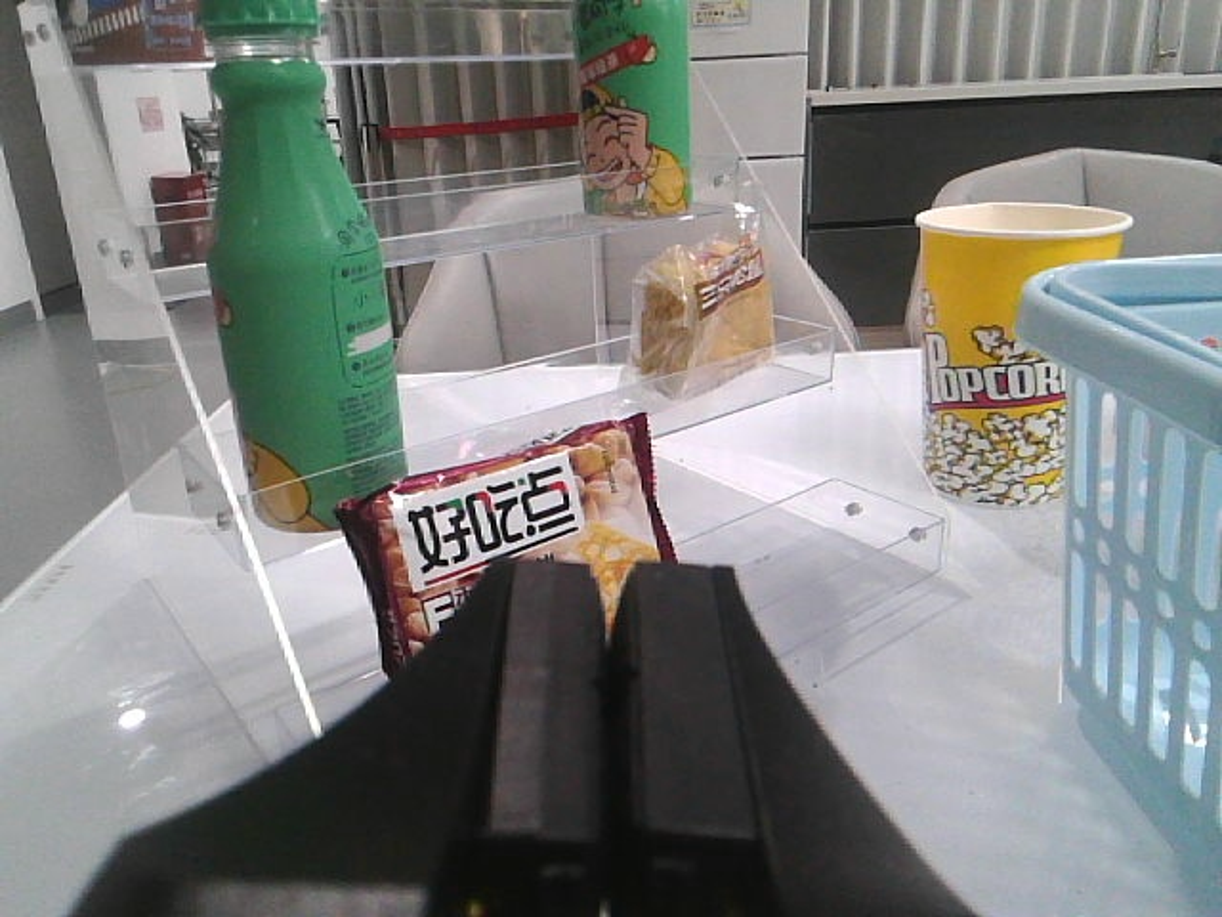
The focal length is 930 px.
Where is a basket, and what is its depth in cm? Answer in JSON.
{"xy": [1131, 325], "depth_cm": 30.3}
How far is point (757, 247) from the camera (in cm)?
50.7
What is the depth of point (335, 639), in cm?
49.2
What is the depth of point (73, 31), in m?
0.419
